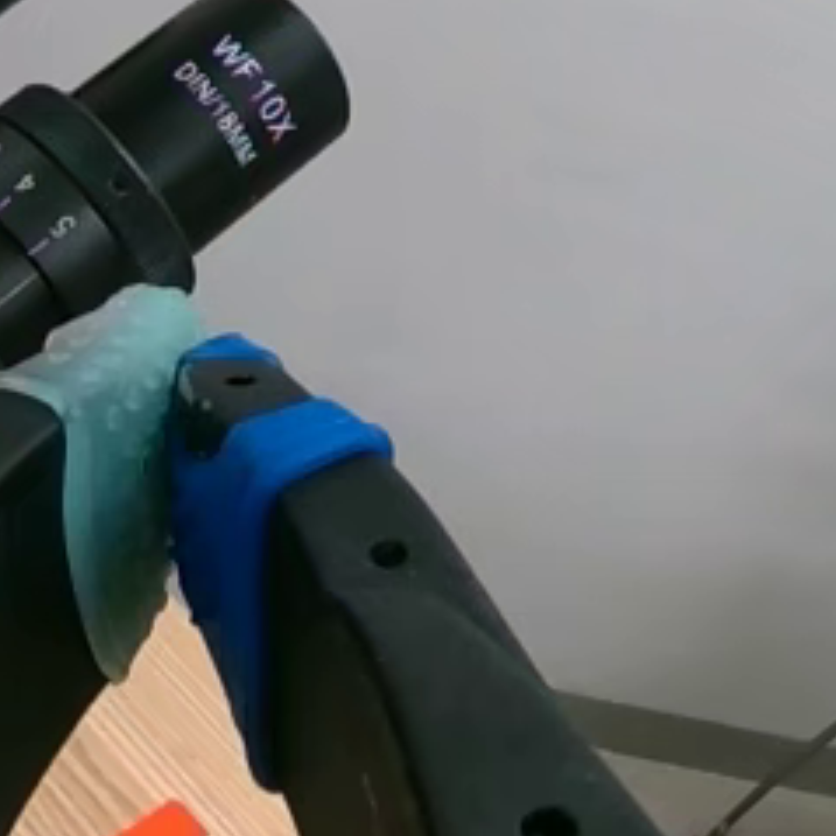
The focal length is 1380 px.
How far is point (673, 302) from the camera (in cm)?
120.1
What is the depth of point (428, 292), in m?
1.218
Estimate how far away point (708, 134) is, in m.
1.095
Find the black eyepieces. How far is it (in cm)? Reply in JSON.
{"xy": [173, 124], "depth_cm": 18.1}
